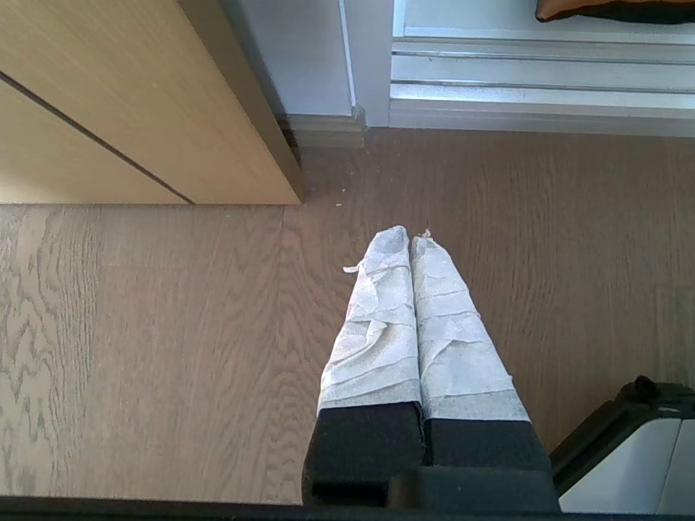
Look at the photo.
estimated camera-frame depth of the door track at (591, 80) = 61.3 cm
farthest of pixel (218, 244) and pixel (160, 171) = Pixel (218, 244)
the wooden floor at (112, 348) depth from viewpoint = 66.1 cm
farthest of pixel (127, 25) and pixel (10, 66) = Pixel (10, 66)
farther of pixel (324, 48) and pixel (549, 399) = Pixel (549, 399)
